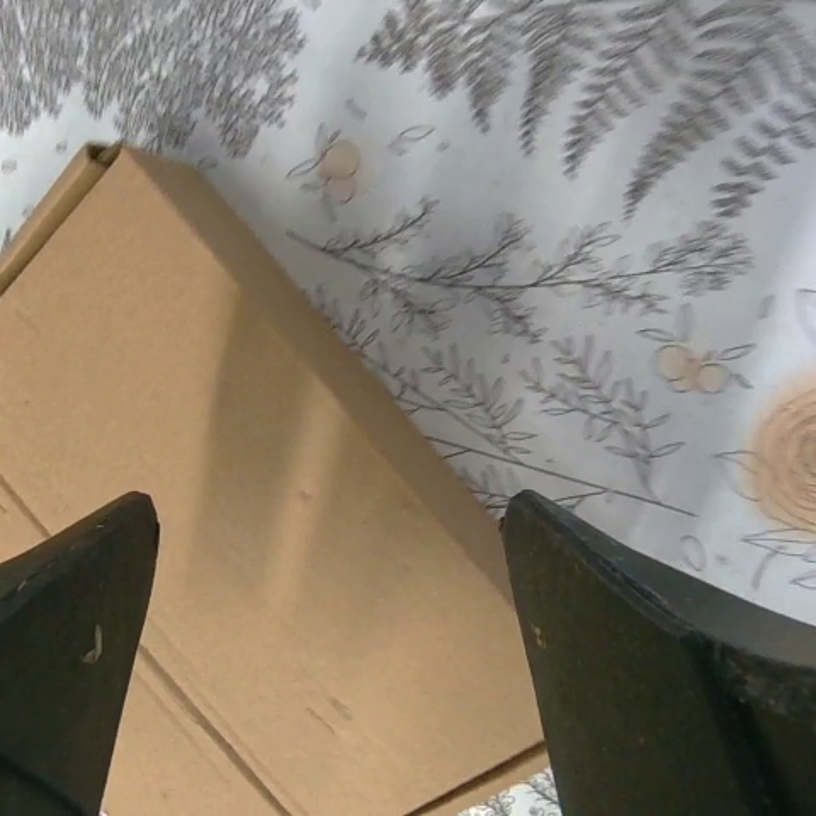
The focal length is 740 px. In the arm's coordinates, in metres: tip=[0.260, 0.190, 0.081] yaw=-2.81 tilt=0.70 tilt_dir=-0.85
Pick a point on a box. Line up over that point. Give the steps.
Box: pixel (138, 366)
Going straight down, the gripper lands at: (363, 470)
Gap right in the image ≈ -0.056 m
Gap up in the image ≈ 0.022 m
Image right, in the arm's axes = (cos(yaw), sin(yaw)) = (cos(-2.81), sin(-2.81)) = (-0.946, -0.326)
Image up, in the arm's axes = (-sin(yaw), cos(yaw)) = (0.326, -0.946)
Move = gap right × image right + gap up × image up = -0.056 × (-0.946, -0.326) + 0.022 × (0.326, -0.946) = (0.060, -0.003) m
Target = tip + move = (0.260, 0.190) + (0.060, -0.003) = (0.320, 0.187) m
Distance to move = √(0.060² + (-0.003)²) = 0.060 m
Already lined up (within 0.02 m)? 0.060 ≥ 0.02, so no
